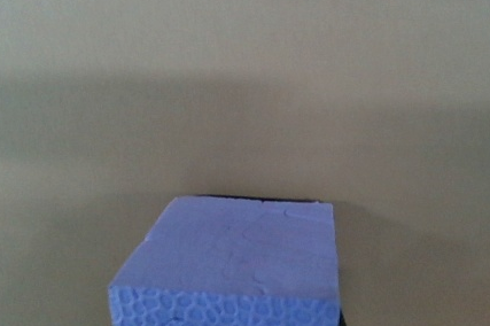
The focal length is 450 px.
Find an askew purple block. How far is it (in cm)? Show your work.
Location: (224, 301)
Edge pixels: (111, 314), (339, 314)
Size in pixels = 339 − 111 = 228 px
True size ≈ 5.9 cm
Depth = focal length × true size / size in pixels = 450 × 5.9 / 228 = 11.6 cm
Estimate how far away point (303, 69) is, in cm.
15.6
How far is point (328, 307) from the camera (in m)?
0.109
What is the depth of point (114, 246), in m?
0.183
